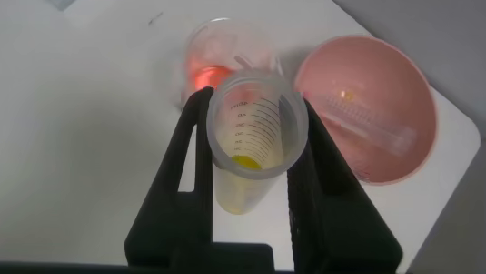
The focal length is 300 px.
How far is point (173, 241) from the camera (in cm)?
6.6
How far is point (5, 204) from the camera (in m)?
0.285
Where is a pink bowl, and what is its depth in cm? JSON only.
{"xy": [356, 69], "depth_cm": 33.3}
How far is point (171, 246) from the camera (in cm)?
6.5
